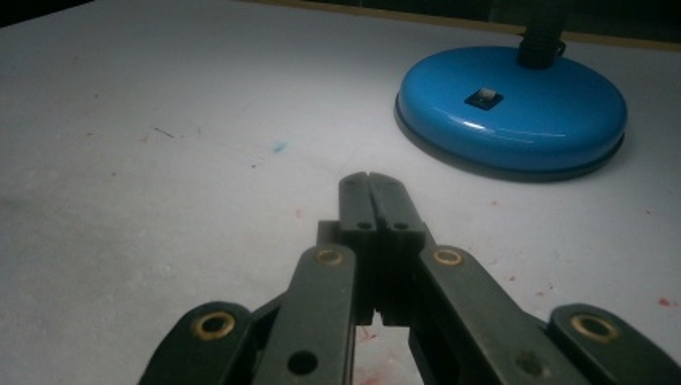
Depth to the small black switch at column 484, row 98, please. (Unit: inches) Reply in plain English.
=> It's roughly 8 in from the lens.
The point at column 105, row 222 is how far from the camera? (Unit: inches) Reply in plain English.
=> The depth is 7 in.
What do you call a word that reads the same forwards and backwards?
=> A palindrome
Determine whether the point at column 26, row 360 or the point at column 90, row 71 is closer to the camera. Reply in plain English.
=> That's the point at column 26, row 360.
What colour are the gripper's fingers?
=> Dark grey
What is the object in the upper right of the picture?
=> It looks like the round base of a desk lamp.
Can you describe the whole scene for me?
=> A dark gripper with closed jaws reaches out over a pale tabletop dotted with small red marks and a blue smudge. A shiny blue round base with a dark stem stands toward the back right. The area beyond the table is dark.
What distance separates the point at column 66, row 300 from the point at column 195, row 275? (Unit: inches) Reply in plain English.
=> Close to 2 in.
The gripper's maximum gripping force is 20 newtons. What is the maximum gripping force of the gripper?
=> 20 newtons
